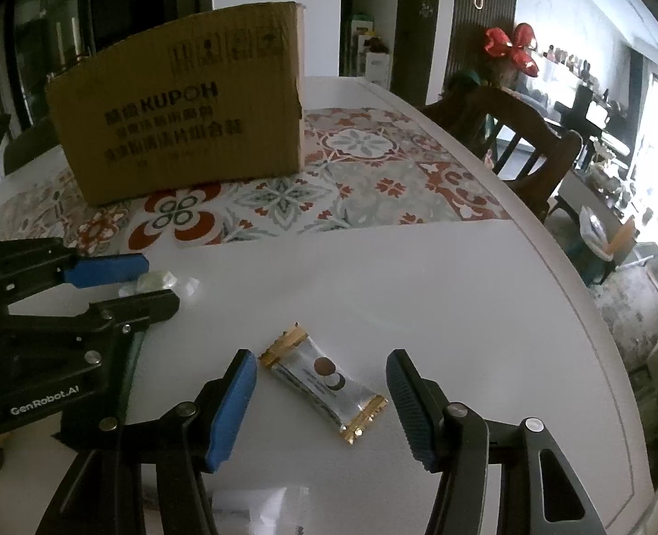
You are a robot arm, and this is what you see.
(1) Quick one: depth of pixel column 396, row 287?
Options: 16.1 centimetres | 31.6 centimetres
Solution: 16.1 centimetres
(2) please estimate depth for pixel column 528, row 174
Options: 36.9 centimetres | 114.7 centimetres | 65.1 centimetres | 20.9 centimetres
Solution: 36.9 centimetres
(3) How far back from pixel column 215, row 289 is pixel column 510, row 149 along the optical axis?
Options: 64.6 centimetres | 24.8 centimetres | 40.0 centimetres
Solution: 24.8 centimetres
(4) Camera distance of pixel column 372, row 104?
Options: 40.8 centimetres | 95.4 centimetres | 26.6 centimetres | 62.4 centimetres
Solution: 40.8 centimetres
